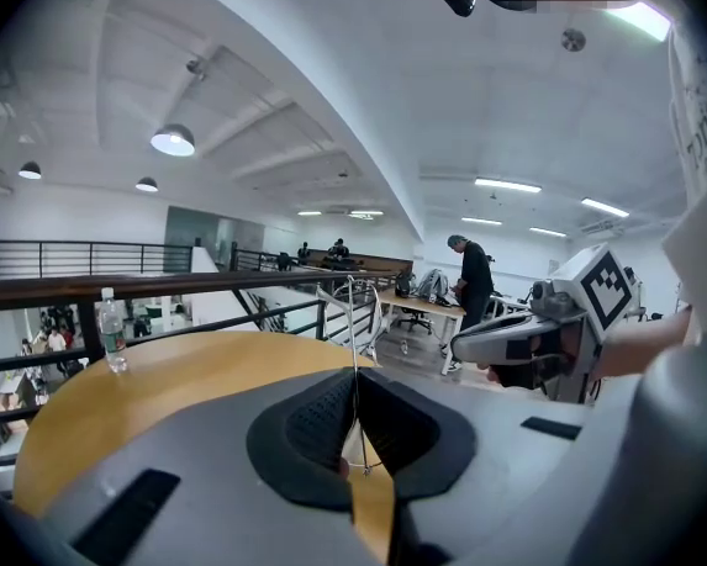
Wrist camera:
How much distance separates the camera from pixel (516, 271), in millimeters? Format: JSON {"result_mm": 5115}
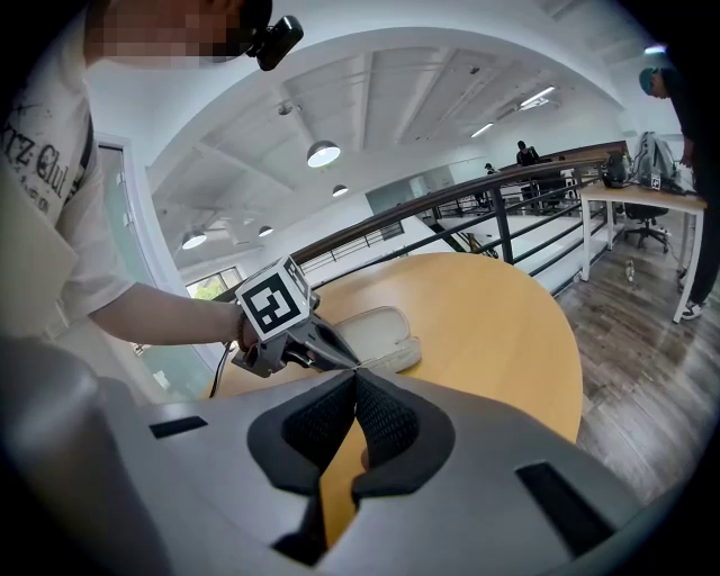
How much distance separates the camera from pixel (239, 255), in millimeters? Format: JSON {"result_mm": 5150}
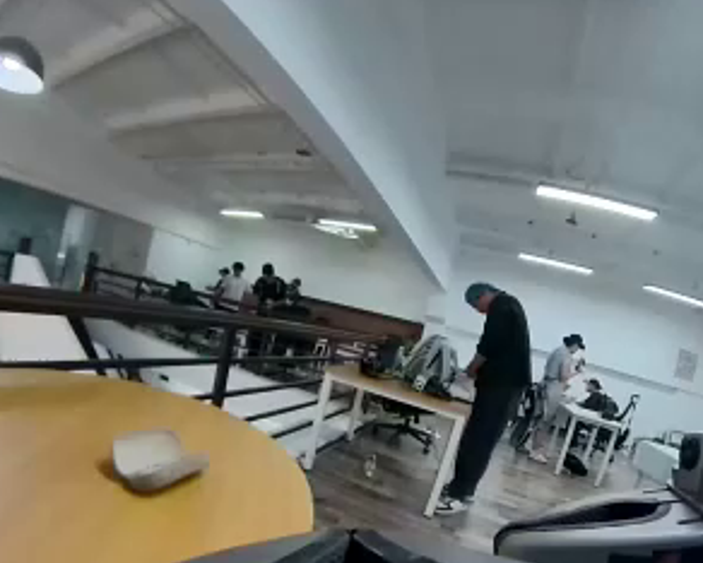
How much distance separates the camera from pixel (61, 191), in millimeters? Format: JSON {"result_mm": 5238}
